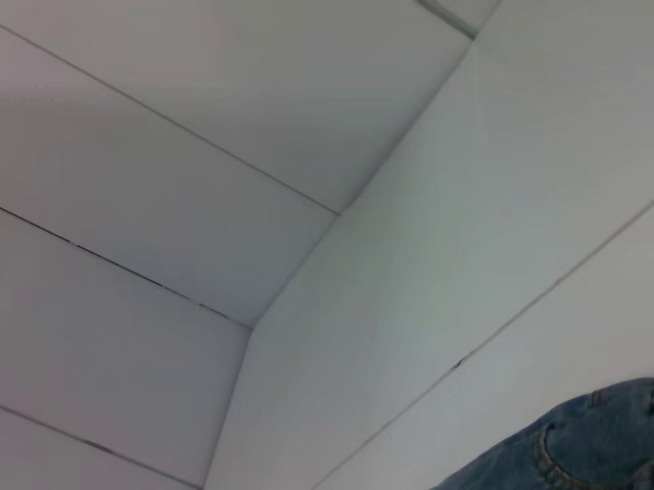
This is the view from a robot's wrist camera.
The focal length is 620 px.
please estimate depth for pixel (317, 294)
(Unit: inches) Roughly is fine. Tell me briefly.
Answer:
Somewhere near 41 in.
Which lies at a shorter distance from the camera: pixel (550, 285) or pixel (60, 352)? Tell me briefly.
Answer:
Pixel (550, 285) is closer.
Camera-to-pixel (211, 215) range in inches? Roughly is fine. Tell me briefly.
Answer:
It's roughly 47 in from the lens.
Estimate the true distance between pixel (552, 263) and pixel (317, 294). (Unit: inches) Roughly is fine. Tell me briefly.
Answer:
roughly 24 in
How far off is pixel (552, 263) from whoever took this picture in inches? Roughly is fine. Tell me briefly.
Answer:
I'd say 18 in.
